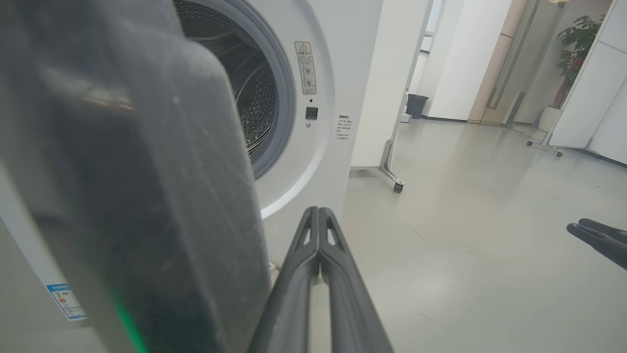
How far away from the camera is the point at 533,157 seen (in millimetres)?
2339

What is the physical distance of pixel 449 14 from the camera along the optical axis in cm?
265.6

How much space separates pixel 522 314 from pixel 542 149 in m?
3.106

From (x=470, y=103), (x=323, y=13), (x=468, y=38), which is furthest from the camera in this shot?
(x=470, y=103)

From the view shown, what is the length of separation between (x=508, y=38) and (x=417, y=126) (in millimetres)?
1601

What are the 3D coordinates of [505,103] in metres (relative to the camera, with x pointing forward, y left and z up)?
(3.262, -2.678, 1.222)

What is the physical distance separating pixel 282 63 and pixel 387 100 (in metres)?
0.893

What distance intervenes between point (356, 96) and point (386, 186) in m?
0.920

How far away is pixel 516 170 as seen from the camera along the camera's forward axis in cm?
184.1

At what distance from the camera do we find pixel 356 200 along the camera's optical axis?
3.634ft

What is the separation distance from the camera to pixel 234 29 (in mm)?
338

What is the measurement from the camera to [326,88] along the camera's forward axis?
0.416 m

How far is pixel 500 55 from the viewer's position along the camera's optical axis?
286.3 cm

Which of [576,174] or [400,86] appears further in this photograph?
[576,174]

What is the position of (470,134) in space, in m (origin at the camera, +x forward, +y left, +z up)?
(2.848, -1.876, 0.669)

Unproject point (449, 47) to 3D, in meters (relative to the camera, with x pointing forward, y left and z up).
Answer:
(2.732, -1.581, 1.675)

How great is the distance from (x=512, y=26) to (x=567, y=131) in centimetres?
139.4

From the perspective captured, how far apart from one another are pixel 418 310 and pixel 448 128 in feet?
9.509

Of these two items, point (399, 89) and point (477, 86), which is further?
point (477, 86)

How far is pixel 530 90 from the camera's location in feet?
10.705

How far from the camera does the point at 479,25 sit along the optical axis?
2635mm

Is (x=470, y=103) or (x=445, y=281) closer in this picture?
(x=445, y=281)

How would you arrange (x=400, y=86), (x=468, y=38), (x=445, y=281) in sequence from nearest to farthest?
(x=445, y=281) < (x=400, y=86) < (x=468, y=38)
